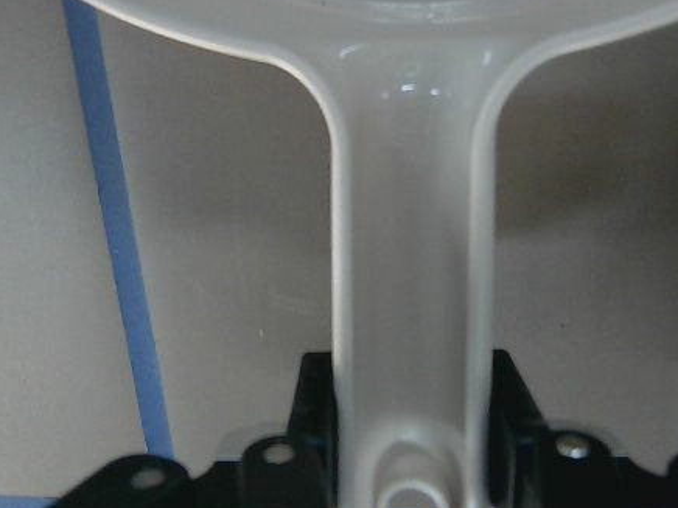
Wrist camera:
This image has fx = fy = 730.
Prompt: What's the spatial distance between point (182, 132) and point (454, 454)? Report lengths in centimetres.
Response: 12.5 cm.

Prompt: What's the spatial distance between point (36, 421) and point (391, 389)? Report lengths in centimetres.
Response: 16.4 cm.

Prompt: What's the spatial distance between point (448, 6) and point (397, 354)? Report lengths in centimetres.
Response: 9.1 cm.

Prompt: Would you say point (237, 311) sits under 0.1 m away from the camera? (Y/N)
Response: N.

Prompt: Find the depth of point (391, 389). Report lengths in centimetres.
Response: 15.6 cm.

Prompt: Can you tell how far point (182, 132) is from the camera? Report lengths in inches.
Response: 8.6 in.

